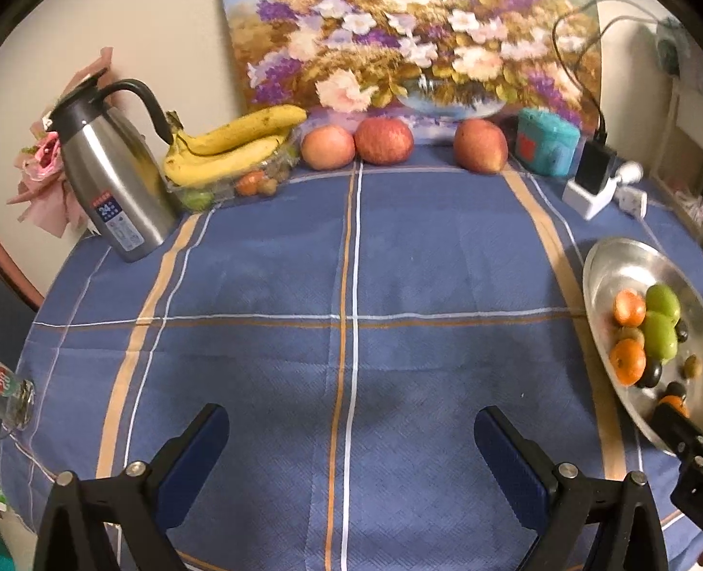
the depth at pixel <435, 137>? Estimated at 40.5 centimeters.
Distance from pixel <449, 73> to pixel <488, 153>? Approximately 14.8 centimeters.
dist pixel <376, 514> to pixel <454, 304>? Roughly 16.8 centimeters in a straight line.
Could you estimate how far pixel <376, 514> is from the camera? 14.0 centimeters or so.
